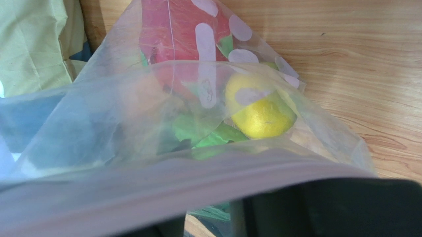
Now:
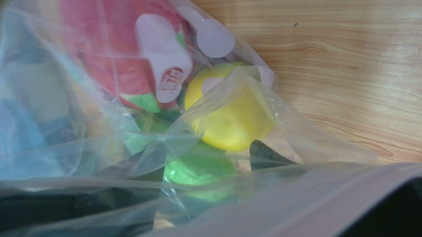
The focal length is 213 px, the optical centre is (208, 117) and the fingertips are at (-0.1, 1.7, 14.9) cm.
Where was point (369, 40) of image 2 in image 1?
[386, 47]
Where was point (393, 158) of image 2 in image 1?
[406, 150]
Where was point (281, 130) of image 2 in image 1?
[306, 125]
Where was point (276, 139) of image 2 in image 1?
[300, 132]
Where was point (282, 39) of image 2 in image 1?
[310, 45]
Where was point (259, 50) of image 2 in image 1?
[291, 54]
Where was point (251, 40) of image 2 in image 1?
[284, 46]
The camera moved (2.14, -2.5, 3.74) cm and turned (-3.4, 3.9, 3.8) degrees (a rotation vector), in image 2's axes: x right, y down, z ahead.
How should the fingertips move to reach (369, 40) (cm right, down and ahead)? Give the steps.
Match in image 1: (386, 47)
Lens distortion: small
With the camera's turn undone = (386, 47) rotated by (3.4, -3.9, -3.8) degrees = (361, 26)
Disparity in y = 26 - 40 = -14 px
Pixels from centre = 26 - 117 = -91 px
Depth = (focal length · move down - pixels from centre · move ahead) / disparity = (213 · (-2.5) - (-91) · 3.74) / (-14) = (-532.5 - (-340.34)) / (-14) = -192.16 / (-14) = 13.7 cm
Right of the camera ≈ 10.5 cm
Down from the camera ≈ -5.1 cm
Offset = (right, down, depth) - fingertips = (10.5, -5.1, 13.7) - (-0.1, 1.7, 14.9) = (10.6, -6.8, -1.2) cm
Between the fingers? no
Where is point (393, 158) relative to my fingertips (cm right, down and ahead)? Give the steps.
Match in image 1: (406, 150)
Lens distortion: small
With the camera's turn undone = (406, 150) rotated by (3.4, -3.9, -3.8) degrees = (381, 124)
Disparity in y = 124 - 158 = -34 px
Pixels from centre = 124 - 117 = 7 px
Depth = (focal length · move down - pixels from centre · move ahead) / disparity = (213 · (-2.5) - 7 · 3.74) / (-34) = (-532.5 - 26.18) / (-34) = -558.68 / (-34) = 16.4 cm
Right of the camera ≈ 14.5 cm
Down from the camera ≈ 3.2 cm
Offset = (right, down, depth) - fingertips = (14.5, 3.2, 16.4) - (-0.1, 1.7, 14.9) = (14.6, 1.5, 1.5) cm
Between the fingers? no
